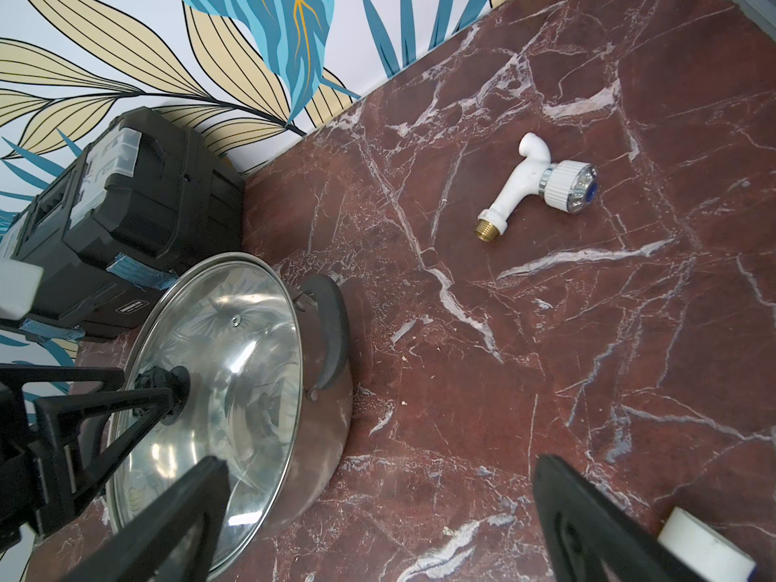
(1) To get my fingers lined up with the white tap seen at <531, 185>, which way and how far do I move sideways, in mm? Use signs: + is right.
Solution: +139
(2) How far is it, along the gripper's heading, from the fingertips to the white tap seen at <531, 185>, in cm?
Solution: 24.4
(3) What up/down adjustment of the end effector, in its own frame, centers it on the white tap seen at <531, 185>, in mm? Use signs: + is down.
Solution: -31
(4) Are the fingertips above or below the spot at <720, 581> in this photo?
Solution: above
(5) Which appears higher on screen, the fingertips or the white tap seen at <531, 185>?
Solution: the white tap seen at <531, 185>
